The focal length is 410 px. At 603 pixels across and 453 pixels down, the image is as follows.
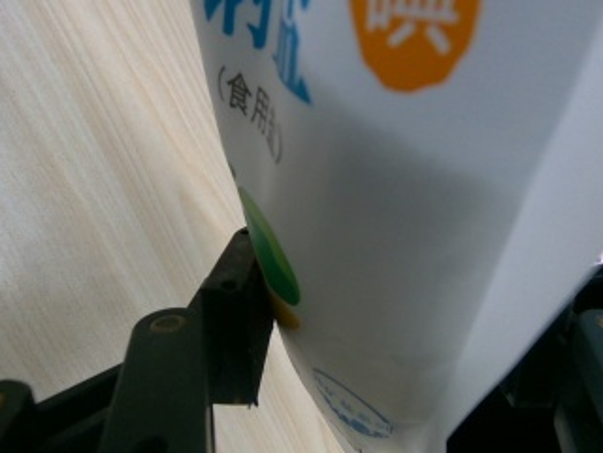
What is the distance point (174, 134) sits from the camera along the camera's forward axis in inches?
8.68

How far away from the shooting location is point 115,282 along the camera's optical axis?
0.549 ft

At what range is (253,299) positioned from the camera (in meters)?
0.081

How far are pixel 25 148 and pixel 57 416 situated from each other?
0.125 m

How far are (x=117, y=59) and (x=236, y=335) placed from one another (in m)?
0.180

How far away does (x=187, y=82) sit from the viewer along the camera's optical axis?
0.244 metres

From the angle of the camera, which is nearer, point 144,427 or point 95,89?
point 144,427

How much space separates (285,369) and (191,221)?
9.9cm

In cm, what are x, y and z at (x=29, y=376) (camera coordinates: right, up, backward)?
(-8.5, -4.7, -13.4)

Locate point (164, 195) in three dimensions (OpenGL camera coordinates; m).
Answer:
(-0.065, 0.015, -0.203)

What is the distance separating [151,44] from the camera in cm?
22.8

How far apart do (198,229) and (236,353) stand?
0.143 m

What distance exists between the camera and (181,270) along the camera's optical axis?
196 millimetres

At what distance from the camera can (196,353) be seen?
6.3cm

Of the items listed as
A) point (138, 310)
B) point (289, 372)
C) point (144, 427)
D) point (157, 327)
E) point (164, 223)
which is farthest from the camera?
point (289, 372)

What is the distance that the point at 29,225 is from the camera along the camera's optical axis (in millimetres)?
148

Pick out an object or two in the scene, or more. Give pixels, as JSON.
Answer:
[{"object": "bag", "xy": [421, 189]}]

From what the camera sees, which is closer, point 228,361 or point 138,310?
point 228,361
